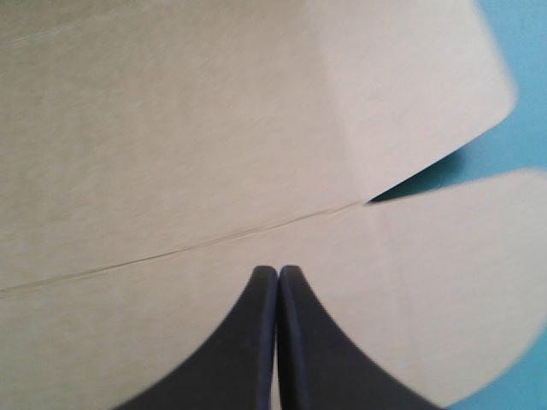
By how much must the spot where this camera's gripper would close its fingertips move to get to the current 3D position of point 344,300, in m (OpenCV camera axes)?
(0.037, 0.030, 0.105)

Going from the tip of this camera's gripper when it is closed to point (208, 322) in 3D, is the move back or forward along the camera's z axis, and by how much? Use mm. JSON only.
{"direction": "forward", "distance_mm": 100}

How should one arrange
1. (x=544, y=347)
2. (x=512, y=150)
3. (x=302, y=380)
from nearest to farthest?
(x=302, y=380) < (x=544, y=347) < (x=512, y=150)

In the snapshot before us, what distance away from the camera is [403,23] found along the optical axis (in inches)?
12.64

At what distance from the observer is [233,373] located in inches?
2.70

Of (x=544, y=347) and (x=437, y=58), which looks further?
(x=437, y=58)

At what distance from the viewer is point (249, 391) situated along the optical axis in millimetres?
63

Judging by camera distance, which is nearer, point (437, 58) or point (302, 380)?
point (302, 380)

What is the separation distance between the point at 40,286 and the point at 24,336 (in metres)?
0.026

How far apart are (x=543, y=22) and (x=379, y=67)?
0.451 feet

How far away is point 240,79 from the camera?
297mm

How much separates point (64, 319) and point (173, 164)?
4.14 inches

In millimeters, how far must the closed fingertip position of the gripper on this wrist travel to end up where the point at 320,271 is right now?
117

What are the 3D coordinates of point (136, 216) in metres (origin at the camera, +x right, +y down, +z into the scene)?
(-0.081, 0.019, 0.251)

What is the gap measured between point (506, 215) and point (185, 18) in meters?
0.261

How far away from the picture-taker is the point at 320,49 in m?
0.310

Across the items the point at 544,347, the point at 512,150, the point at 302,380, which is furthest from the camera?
the point at 512,150

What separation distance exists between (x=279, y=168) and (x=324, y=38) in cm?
11.6

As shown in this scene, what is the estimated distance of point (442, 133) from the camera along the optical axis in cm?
27.4

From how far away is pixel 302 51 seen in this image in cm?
30.9

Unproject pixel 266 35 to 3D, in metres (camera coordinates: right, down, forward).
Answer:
(-0.005, -0.112, 0.316)

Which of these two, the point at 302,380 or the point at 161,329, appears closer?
the point at 302,380

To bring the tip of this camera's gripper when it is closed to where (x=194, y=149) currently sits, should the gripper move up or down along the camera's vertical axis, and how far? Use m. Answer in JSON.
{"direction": "up", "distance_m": 0.055}

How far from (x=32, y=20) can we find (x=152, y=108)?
13.2 centimetres

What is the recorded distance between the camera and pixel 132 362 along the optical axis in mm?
214

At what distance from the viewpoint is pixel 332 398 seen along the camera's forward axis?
6.2cm

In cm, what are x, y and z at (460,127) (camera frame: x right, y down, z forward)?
(12.2, -3.7, 27.7)
